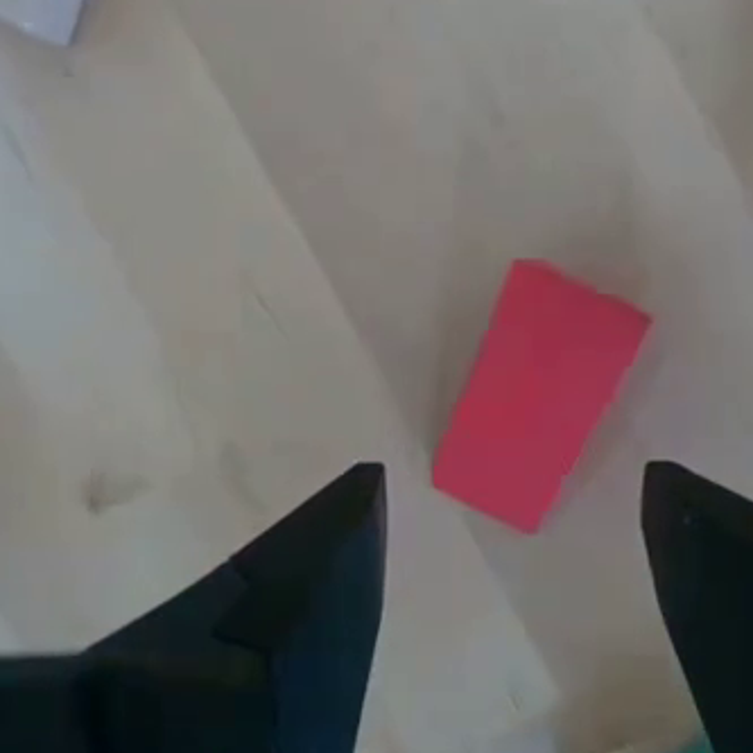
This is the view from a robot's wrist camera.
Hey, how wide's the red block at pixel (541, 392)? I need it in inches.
1.2 inches
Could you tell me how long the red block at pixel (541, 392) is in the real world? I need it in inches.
2.3 inches
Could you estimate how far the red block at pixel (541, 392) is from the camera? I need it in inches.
6.6 inches
